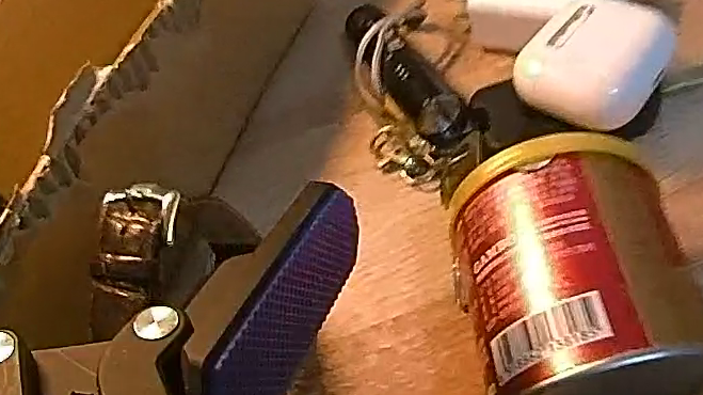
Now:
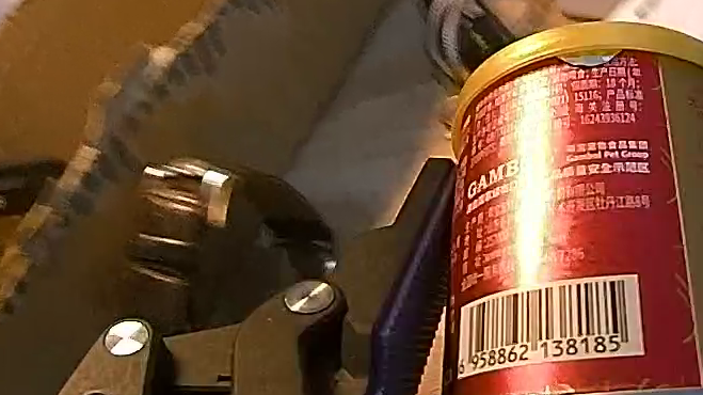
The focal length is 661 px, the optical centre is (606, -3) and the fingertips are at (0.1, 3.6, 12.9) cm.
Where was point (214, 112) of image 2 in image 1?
[151, 139]
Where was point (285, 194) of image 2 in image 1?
[222, 212]
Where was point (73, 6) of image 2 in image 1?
[4, 45]
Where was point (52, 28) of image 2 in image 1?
out of view
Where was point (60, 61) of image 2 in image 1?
out of view
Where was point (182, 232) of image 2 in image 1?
[141, 249]
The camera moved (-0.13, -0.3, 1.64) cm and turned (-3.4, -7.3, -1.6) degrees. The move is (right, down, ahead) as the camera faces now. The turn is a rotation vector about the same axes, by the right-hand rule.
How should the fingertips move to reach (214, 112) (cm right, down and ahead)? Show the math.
Same point in image 1: (151, 139)
Lens distortion: too large to triangulate
Depth by eye ~ 15.9 cm
Right of the camera ~ -11.0 cm
Down from the camera ~ 3.2 cm
From the fingertips = (right, down, depth) - fingertips = (-11.0, 3.2, 15.9) - (0.1, 3.6, 12.9) = (-11.1, -0.4, 3.0) cm
If I closed now, would that point be between the fingertips? no
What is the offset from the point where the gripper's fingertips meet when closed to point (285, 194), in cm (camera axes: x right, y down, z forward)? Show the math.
Same point in image 1: (222, 212)
Lens distortion: too large to triangulate
Depth by eye ~ 15.8 cm
Right of the camera ~ -8.7 cm
Down from the camera ~ 5.4 cm
From the fingertips = (right, down, depth) - fingertips = (-8.7, 5.4, 15.8) - (0.1, 3.6, 12.9) = (-8.8, 1.8, 2.9) cm
If I closed now, would that point be between the fingertips? no
